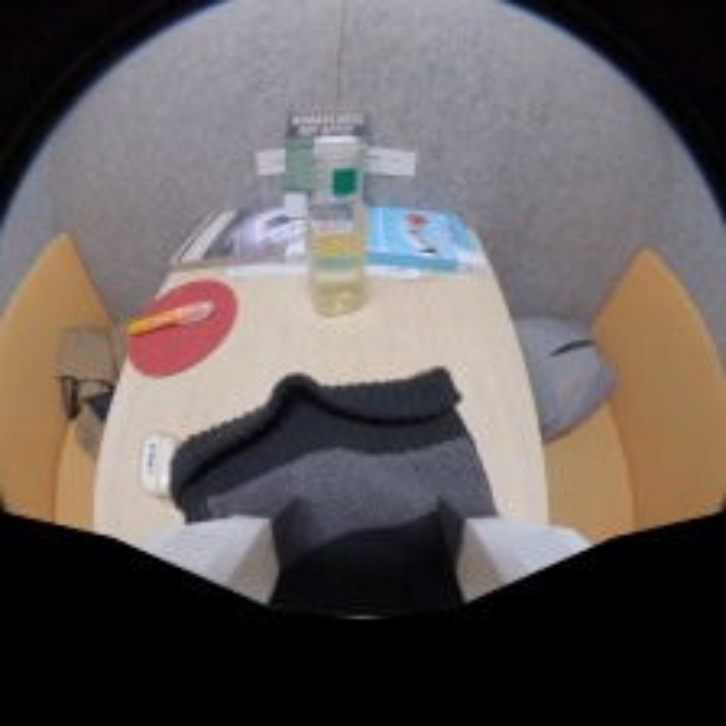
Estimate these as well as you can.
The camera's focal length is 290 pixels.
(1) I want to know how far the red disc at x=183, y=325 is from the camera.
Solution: 31.2 cm
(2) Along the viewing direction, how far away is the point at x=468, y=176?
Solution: 42.5 cm
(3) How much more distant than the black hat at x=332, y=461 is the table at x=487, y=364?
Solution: 11.4 cm
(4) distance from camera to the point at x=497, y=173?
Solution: 40.7 cm
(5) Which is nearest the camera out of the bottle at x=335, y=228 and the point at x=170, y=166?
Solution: the bottle at x=335, y=228
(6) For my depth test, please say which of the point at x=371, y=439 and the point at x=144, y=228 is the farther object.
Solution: the point at x=144, y=228
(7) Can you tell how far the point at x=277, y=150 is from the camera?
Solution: 38.9 cm
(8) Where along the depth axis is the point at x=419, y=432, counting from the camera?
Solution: 22.1 cm
